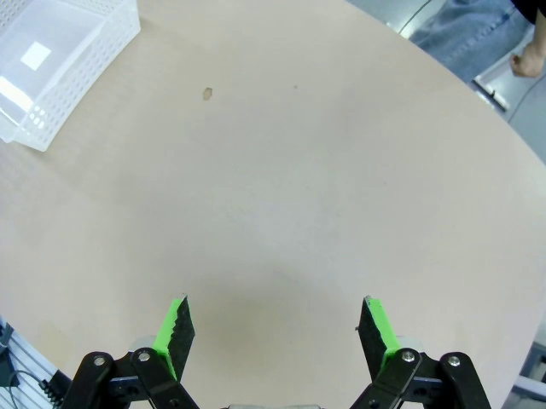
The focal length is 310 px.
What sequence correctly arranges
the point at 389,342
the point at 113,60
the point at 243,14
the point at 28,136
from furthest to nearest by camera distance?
the point at 243,14, the point at 113,60, the point at 28,136, the point at 389,342

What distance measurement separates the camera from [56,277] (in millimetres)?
266

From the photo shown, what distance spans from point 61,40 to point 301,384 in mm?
514

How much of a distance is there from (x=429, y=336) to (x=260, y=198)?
252mm

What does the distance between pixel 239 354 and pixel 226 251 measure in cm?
10.4

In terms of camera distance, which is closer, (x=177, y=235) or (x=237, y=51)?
(x=177, y=235)

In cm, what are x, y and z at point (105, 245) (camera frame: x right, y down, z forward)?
(-17.0, 3.0, 27.9)

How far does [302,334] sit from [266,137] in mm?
204

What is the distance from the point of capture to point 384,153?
330mm

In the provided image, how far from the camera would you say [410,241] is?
323 mm

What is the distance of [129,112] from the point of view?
29.6 cm

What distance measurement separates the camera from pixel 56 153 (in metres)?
0.280

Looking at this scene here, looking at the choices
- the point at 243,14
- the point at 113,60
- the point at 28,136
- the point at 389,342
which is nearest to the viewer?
the point at 389,342

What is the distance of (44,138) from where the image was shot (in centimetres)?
26.4

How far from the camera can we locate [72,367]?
257 millimetres

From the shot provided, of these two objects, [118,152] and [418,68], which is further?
[418,68]

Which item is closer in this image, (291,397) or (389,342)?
(389,342)

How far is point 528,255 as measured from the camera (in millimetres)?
350

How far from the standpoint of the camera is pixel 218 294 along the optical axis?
289 mm

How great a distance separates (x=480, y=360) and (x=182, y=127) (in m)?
0.470

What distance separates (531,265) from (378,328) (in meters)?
0.424

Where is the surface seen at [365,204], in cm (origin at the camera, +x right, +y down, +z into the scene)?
(9.6, -1.1, 32.0)

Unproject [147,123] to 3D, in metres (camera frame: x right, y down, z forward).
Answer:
(-0.134, -0.096, 0.298)
